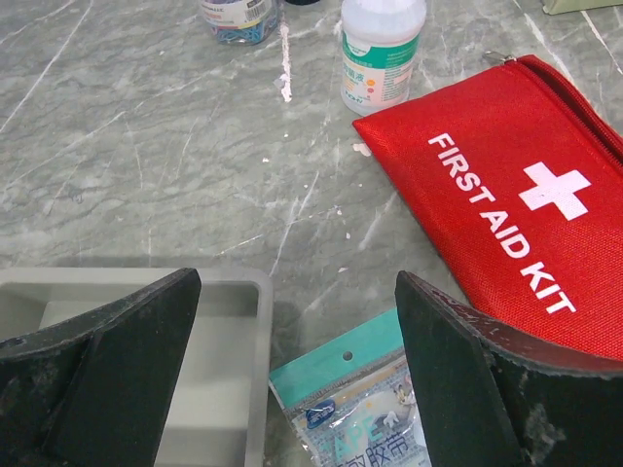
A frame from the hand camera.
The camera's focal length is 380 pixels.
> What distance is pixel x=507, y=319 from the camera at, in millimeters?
180 millimeters.
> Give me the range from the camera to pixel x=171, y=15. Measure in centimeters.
31.3 centimeters.
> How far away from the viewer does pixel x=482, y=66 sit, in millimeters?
266 millimeters.
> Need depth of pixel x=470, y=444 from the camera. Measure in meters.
0.084 meters.
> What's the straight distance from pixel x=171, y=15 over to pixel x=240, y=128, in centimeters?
14.0 centimeters.
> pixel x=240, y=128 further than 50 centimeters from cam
No.
